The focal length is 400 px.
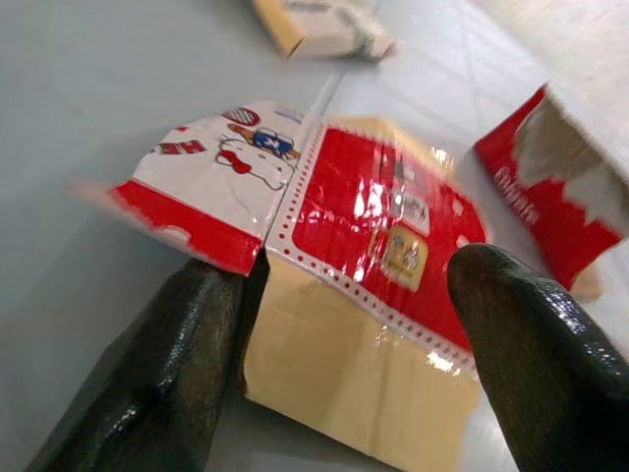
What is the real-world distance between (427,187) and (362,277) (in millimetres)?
62

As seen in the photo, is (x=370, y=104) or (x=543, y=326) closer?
(x=543, y=326)

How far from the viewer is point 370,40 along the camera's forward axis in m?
0.25

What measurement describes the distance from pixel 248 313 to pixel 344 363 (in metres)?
0.03

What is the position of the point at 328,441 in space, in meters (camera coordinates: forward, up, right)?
(0.097, -0.051, 0.004)

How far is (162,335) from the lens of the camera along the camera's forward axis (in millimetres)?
63

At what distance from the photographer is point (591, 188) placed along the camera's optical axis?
18.6 cm

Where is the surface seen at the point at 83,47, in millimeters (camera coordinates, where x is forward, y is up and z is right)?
(142, 66, -83)

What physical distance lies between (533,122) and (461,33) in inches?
12.80

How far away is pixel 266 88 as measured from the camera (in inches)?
7.26

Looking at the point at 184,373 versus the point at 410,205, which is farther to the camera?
the point at 410,205

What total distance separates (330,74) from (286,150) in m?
0.12

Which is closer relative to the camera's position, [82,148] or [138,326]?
[138,326]

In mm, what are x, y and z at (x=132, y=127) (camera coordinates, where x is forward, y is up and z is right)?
(126, 34, -58)

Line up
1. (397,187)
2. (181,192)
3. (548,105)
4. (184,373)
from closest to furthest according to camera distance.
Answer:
(184,373) < (181,192) < (397,187) < (548,105)

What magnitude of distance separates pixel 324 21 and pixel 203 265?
193 mm

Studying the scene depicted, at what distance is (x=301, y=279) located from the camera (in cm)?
10.2

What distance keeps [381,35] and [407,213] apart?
0.568 ft

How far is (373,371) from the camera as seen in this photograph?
0.10 m

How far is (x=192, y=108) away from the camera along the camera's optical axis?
0.15m

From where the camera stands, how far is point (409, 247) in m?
0.13

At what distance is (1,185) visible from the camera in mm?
96

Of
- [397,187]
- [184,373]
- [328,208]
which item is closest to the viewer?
[184,373]
